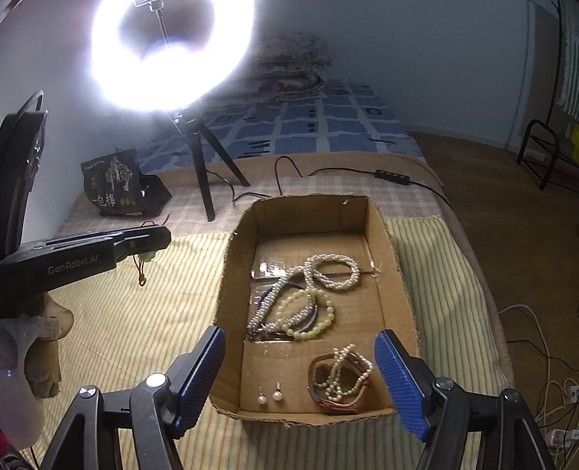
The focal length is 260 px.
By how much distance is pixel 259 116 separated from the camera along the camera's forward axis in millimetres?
894

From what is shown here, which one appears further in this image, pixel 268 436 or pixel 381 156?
pixel 381 156

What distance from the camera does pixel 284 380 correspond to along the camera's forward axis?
222mm

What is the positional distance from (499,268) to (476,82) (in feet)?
4.41

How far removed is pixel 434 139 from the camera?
1421mm

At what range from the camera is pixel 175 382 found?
0.231 ft

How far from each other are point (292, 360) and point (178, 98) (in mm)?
403

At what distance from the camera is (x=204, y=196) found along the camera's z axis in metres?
0.43

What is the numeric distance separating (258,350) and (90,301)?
1.043 ft

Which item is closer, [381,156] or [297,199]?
[297,199]

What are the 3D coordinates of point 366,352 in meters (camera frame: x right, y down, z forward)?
(0.079, 0.118, 0.233)

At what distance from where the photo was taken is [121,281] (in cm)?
35.1

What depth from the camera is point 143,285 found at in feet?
1.08

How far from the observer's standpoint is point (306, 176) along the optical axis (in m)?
0.50

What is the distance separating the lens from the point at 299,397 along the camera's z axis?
208mm

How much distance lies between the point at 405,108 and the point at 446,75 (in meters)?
0.40

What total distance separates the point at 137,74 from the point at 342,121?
64.9 cm

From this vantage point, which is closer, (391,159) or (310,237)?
(310,237)

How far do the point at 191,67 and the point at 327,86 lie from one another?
44.48 inches

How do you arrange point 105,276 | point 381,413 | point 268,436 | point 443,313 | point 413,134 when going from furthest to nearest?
1. point 413,134
2. point 105,276
3. point 443,313
4. point 268,436
5. point 381,413

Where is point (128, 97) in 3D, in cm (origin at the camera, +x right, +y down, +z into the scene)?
(-26.7, -23.8, 31.9)

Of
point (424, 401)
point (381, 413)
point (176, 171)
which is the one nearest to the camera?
point (424, 401)

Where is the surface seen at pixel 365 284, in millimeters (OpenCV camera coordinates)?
(91, 59, 295)
